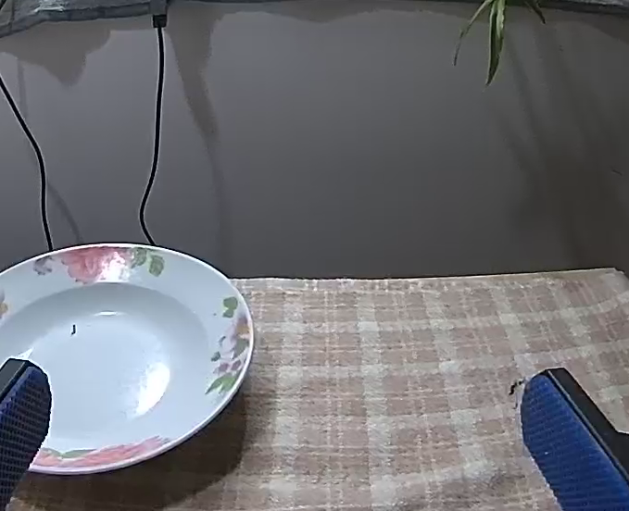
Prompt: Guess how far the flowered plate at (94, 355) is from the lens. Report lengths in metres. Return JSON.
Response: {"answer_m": 0.309}

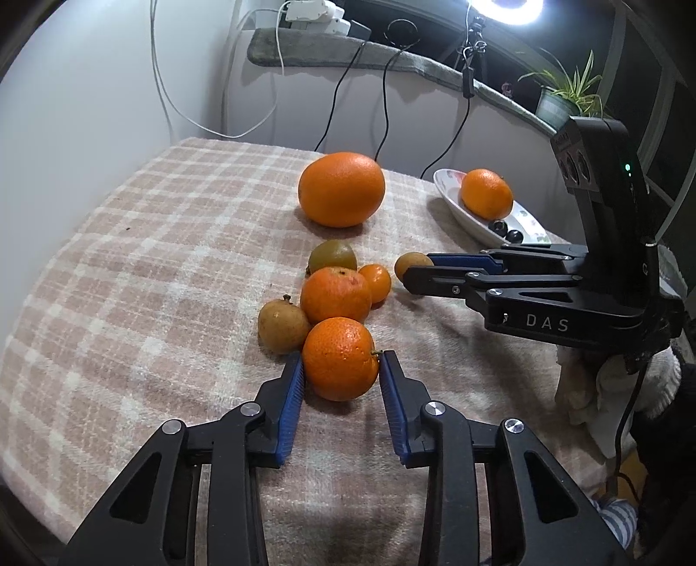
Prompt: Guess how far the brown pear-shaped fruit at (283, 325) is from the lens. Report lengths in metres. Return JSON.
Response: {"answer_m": 0.124}

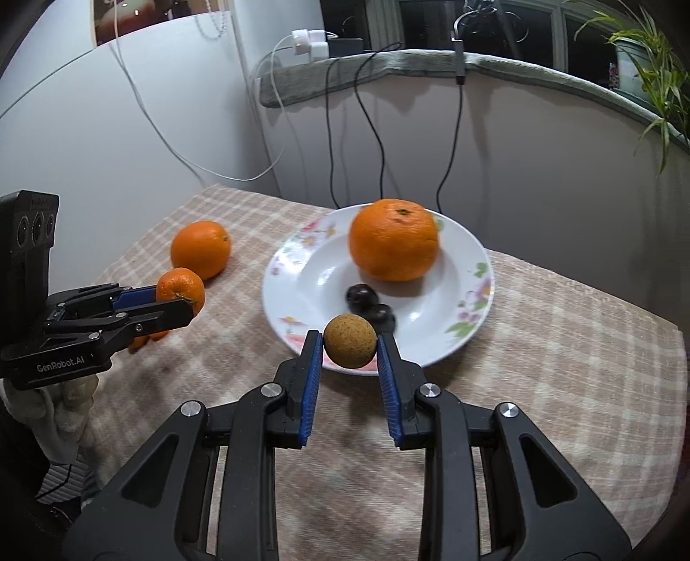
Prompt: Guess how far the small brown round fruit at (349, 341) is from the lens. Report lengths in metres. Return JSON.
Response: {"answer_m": 0.113}

